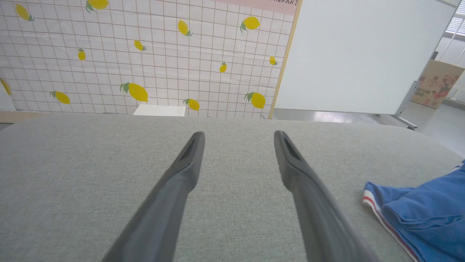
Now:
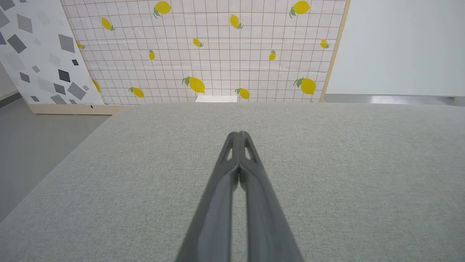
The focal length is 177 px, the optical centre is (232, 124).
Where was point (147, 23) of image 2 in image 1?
[76, 17]
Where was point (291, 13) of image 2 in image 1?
[242, 27]
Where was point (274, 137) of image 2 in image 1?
[209, 163]
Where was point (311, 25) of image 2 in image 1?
[260, 41]
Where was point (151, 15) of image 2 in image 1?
[82, 8]
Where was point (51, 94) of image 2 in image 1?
out of view
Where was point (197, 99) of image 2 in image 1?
[137, 109]
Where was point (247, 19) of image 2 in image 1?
[197, 27]
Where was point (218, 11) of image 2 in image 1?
[165, 14]
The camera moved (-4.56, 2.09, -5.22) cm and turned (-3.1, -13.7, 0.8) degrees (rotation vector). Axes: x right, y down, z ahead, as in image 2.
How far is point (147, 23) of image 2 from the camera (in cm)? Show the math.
In image 1: (76, 17)
Lens distortion: too large to triangulate
Depth by eye ≈ 79.2 cm
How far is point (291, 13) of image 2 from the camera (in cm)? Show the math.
In image 1: (242, 27)
Lens distortion: small
Without the rotation = (242, 27) rotated by (3.1, 13.7, -0.8) degrees = (285, 9)
Parallax in x = 285 − 291 = -6 px, too small to triangulate
Depth by eye ≈ 75.2 cm
